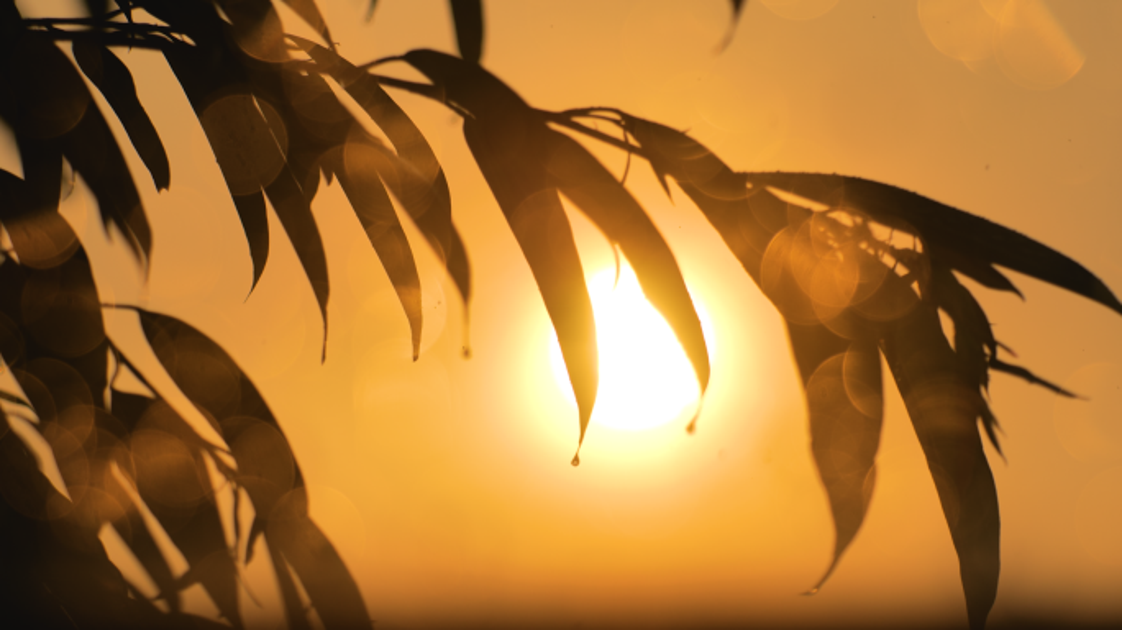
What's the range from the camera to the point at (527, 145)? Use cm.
13.2 cm or so.

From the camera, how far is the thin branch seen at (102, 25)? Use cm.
14.7 cm or so.

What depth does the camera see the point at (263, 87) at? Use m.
0.141 m.

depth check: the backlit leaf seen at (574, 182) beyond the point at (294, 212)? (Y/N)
N

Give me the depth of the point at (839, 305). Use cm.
About 12.8 cm from the camera.

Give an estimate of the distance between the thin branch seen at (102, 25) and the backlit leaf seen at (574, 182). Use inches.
Roughly 5.0 in.

